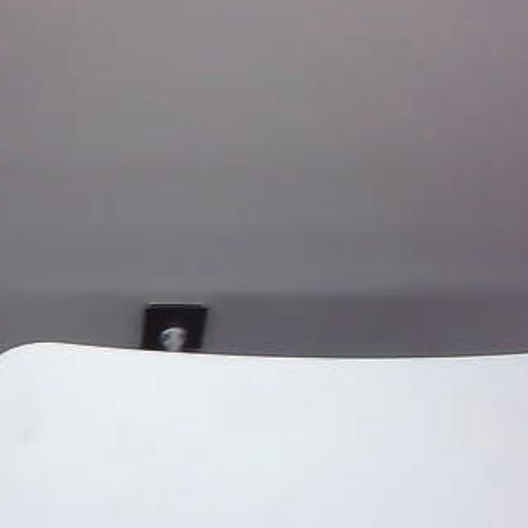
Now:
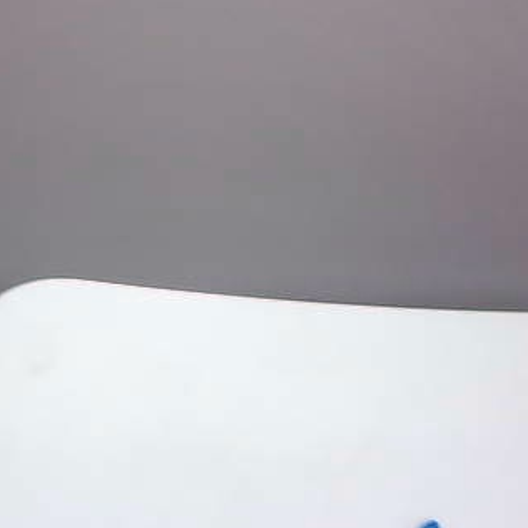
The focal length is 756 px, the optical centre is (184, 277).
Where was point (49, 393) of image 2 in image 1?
[39, 460]
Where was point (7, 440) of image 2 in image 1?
[8, 505]
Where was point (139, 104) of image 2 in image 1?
[104, 141]
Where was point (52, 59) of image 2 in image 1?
[24, 104]
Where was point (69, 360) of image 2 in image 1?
[54, 426]
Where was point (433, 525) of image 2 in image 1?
out of view
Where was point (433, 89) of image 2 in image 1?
[370, 127]
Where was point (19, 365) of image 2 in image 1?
[13, 433]
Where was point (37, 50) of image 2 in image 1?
[10, 97]
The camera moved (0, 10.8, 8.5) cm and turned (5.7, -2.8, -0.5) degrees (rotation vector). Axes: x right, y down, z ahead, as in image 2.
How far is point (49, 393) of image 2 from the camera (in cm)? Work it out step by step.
Same point in image 1: (39, 460)
Lens distortion: small
Without the rotation = (39, 460) rotated by (-5.7, 2.8, 0.5) degrees = (71, 539)
Parallax in y = 539 - 393 = 146 px
Pixels from centre = 539 - 277 = 262 px
Depth = (focal length * move down - pixels from centre * move ahead) / parallax = (756 * 10.8 - 262 * 8.5) / 146 = (8164.8 - 2227) / 146 = 5937.8 / 146 = 40.7 cm
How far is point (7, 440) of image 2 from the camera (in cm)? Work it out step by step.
Same point in image 1: (8, 505)
Lens distortion: small
Without the rotation = (8, 505) rotated by (-5.7, 2.8, 0.5) degrees = (39, 586)
Parallax in y = 586 - 440 = 146 px
Pixels from centre = 586 - 277 = 309 px
Depth = (focal length * move down - pixels from centre * move ahead) / parallax = (756 * 10.8 - 309 * 8.5) / 146 = (8164.8 - 2626.5) / 146 = 5538.3 / 146 = 37.9 cm
